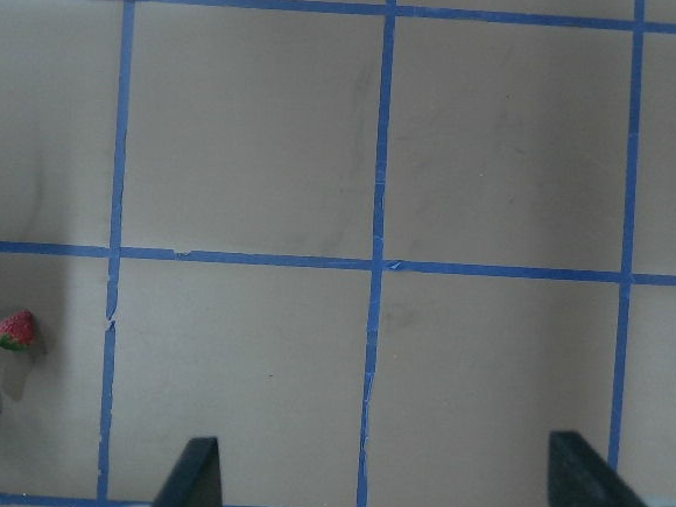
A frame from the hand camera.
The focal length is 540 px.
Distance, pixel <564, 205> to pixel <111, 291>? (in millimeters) 431 millimetres
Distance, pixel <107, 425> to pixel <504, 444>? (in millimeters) 372 millimetres
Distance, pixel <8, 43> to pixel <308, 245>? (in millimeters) 333 millimetres
